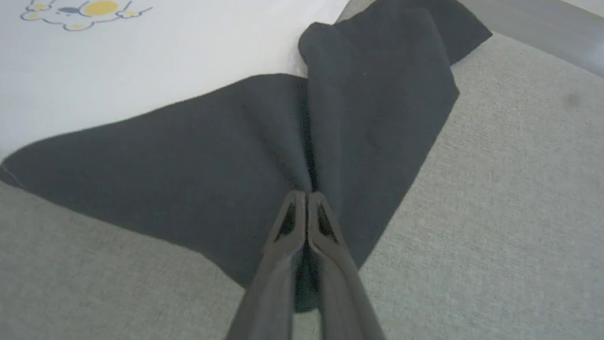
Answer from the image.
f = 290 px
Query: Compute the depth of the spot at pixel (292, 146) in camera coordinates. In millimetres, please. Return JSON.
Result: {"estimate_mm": 164}
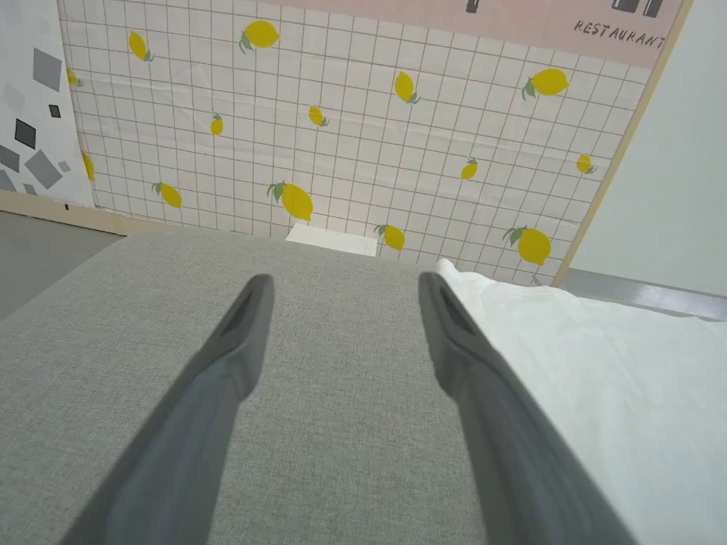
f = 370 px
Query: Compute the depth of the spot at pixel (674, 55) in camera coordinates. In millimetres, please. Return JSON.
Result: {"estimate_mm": 856}
